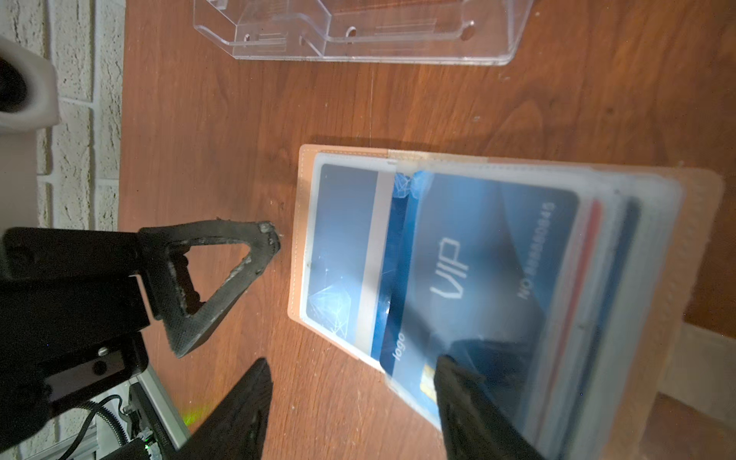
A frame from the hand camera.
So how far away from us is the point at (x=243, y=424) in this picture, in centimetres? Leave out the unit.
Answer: 7.0
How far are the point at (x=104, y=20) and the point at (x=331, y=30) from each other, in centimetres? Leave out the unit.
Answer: 47.1
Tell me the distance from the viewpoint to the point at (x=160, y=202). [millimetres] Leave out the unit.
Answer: 298
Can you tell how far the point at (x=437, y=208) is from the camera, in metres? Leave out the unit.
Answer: 0.093
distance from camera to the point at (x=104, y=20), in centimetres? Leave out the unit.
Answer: 38.3
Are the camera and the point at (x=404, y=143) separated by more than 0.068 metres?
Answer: Yes.
